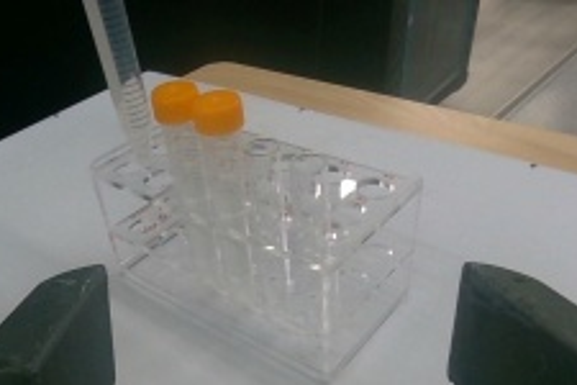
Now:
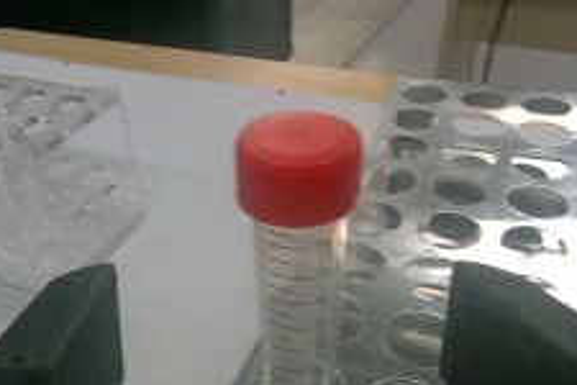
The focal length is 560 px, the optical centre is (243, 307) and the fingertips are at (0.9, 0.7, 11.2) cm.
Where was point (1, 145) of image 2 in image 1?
[321, 232]
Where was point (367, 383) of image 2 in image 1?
out of view
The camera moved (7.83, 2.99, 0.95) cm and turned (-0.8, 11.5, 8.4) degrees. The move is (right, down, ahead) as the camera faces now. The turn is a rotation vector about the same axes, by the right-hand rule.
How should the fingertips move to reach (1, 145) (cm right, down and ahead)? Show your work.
In image 1: (321, 232)
Lens distortion: small
Corrected for the turn = (321, 232) rotated by (0.8, -11.5, -8.4) degrees = (196, 222)
Disparity in x = 196 - 1 = 195 px
Pixels from centre = 196 - 243 = -47 px
Depth = (focal length * move right - pixels from centre * move ahead) / disparity = (560 * 7.83 - (-47) * 0.95) / 195 = (4384.8 - (-44.65)) / 195 = 4429.45 / 195 = 22.7 cm
Right of the camera = (x - centre x) * depth / focal length = (1 - 243) * 22.7 / 560 = -9.8 cm
Down from the camera = (y - centre y) * depth / focal length = (145 - 307) * 22.7 / 560 = -6.6 cm
From the fingertips = (right, down, depth) - fingertips = (-9.8, -6.6, 22.7) - (0.9, 0.7, 11.2) = (-10.7, -7.3, 11.5) cm
Would closing now pinch that exact spot? no
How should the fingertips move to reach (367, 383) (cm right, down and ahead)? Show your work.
In image 1: out of view, so can't triangulate
Estimated depth: about 13.0 cm
Right of the camera = (x - centre x) * depth / focal length = (367 - 243) * 13.0 / 560 = 2.9 cm
Down from the camera = (y - centre y) * depth / focal length = (383 - 307) * 13.0 / 560 = 1.8 cm
From the fingertips = (right, down, depth) - fingertips = (2.9, 1.8, 13.0) - (0.9, 0.7, 11.2) = (2.0, 1.1, 1.8) cm
Would closing now pinch that exact spot? maybe
